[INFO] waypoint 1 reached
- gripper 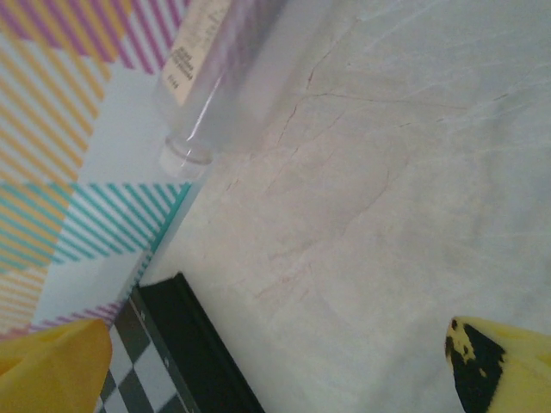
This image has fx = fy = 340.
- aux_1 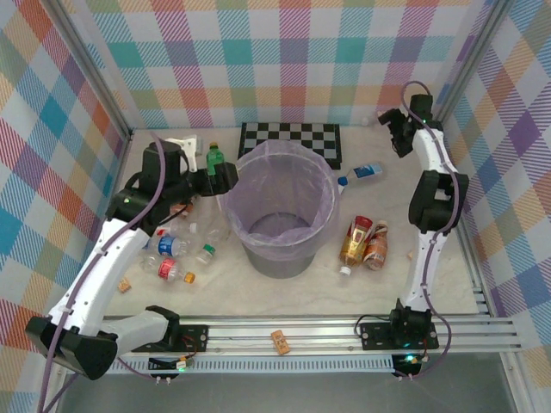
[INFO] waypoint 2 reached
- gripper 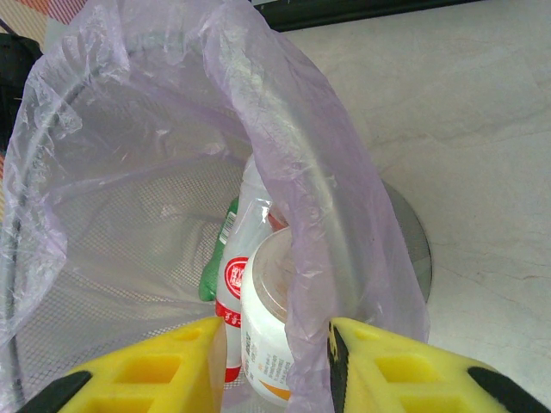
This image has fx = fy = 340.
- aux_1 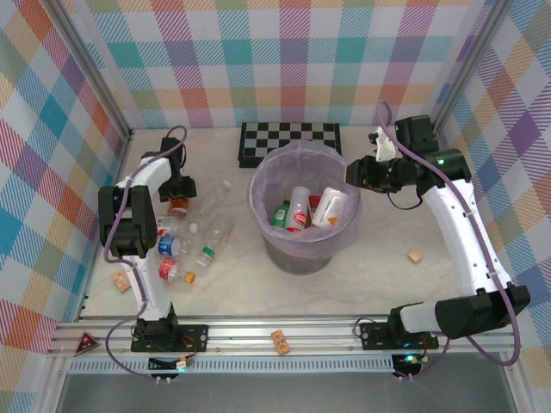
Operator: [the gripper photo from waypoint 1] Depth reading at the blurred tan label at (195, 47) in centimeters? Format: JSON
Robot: {"estimate_cm": 17.3}
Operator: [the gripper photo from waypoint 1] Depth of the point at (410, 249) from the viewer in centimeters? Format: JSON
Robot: {"estimate_cm": 17.0}
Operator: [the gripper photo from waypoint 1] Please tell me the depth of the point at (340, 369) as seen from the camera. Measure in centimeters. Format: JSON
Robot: {"estimate_cm": 20.0}
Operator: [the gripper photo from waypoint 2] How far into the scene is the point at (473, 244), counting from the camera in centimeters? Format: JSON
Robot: {"estimate_cm": 31.9}
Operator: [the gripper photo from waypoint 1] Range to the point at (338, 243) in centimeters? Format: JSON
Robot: {"estimate_cm": 19.5}
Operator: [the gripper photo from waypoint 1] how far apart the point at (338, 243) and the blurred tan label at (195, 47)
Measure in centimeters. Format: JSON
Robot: {"estimate_cm": 13.0}
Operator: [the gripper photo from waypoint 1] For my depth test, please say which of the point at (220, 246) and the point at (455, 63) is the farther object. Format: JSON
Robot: {"estimate": "point at (220, 246)"}
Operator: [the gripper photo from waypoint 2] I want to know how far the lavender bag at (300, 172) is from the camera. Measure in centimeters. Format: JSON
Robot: {"estimate_cm": 10.0}
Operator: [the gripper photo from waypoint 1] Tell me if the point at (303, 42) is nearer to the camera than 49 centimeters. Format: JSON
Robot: {"estimate": true}
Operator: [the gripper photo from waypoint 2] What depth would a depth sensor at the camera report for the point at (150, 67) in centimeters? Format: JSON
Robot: {"estimate_cm": 15.6}
